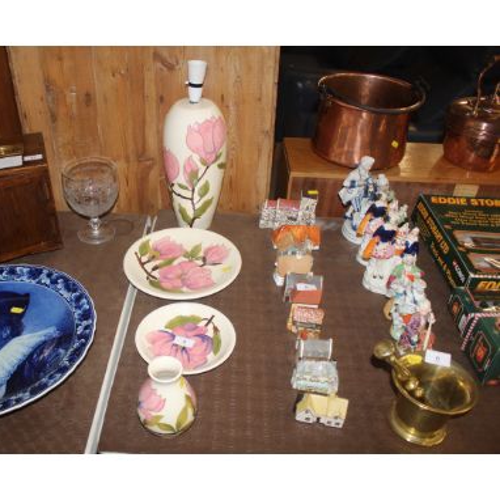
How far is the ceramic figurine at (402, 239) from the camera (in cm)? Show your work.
Opposite edges: (405, 222), (397, 255)
True span ≈ 7.5 cm
Apparent span = sqrt((405 - 397)^2 + (255 - 222)^2) = 34 px
Focal length ≈ 500 px
Depth = focal length * true span / apparent span = 500 * 7.5 / 34 = 110.3 cm
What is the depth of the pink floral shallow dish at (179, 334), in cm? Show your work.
Opposite edges: (134, 338), (236, 338)
True span ≈ 21.4 cm
Apparent span = 236 - 134 = 102 px
Depth = focal length * true span / apparent span = 500 * 21.4 / 102 = 104.9 cm
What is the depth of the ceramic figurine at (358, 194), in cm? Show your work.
Opposite edges: (368, 155), (344, 237)
True span ≈ 22.2 cm
Apparent span = sqrt((368 - 344)^2 + (237 - 155)^2) = 85 px
Depth = focal length * true span / apparent span = 500 * 22.2 / 85 = 130.6 cm
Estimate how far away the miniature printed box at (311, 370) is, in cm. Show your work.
Opposite edges: (314, 338), (314, 393)
True span ≈ 10.1 cm
Apparent span = 393 - 338 = 55 px
Depth = focal length * true span / apparent span = 500 * 10.1 / 55 = 91.8 cm
